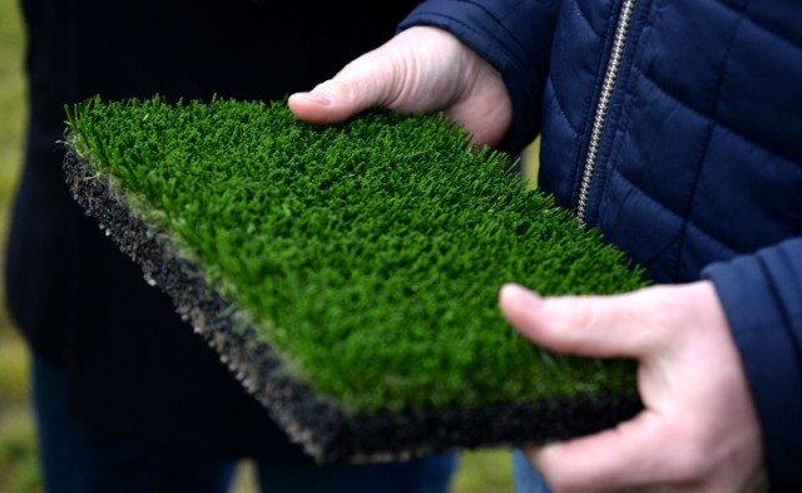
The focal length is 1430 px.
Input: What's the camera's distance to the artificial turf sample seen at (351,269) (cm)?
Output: about 60.4 centimeters
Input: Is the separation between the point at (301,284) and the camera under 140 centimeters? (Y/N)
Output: Y
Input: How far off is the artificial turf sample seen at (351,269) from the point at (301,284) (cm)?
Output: about 2.6 centimeters
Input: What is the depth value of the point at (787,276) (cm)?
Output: about 54.8 centimeters
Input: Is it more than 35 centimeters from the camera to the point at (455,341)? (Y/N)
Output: Y
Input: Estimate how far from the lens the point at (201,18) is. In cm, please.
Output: about 83.7 centimeters
